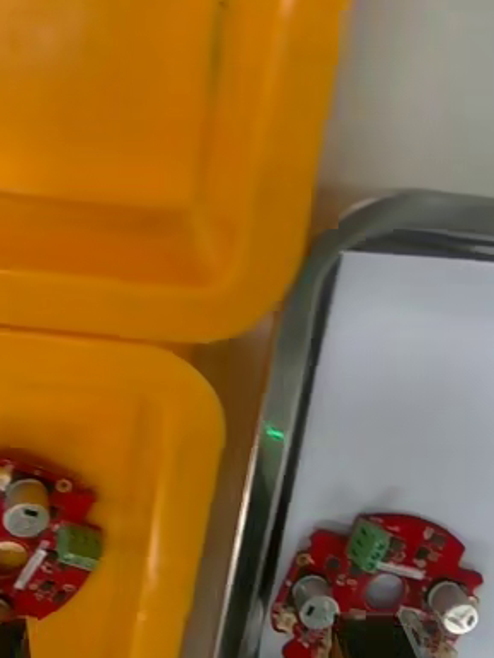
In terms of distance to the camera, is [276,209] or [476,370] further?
[476,370]

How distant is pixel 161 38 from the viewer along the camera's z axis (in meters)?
0.208

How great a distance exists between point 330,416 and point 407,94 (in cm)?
12.1

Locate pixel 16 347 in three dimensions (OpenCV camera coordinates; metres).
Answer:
(-0.060, 0.005, 0.170)

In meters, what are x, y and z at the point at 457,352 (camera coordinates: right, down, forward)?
(0.080, 0.009, 0.265)

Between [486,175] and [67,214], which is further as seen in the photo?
[486,175]

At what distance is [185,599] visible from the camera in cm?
21.0

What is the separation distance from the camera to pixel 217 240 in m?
0.190

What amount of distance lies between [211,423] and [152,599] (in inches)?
2.56

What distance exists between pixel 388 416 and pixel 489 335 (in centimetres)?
4.9

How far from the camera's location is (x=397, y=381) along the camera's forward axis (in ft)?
0.873

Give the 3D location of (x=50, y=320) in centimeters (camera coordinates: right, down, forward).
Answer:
(-5.0, -0.2, 16.9)

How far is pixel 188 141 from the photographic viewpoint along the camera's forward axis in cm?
22.1

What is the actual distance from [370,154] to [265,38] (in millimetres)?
85

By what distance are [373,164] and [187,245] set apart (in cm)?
7.5

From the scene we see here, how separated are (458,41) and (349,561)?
0.205 metres

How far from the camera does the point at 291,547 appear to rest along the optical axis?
0.951 feet

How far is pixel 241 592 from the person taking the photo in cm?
27.2

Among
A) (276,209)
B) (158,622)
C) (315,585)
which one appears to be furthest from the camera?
(315,585)

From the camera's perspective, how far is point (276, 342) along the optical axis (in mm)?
232

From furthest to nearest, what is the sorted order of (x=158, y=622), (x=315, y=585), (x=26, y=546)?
(x=315, y=585), (x=26, y=546), (x=158, y=622)

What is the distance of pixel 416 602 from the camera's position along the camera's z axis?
0.997 feet

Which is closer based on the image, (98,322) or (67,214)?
(98,322)
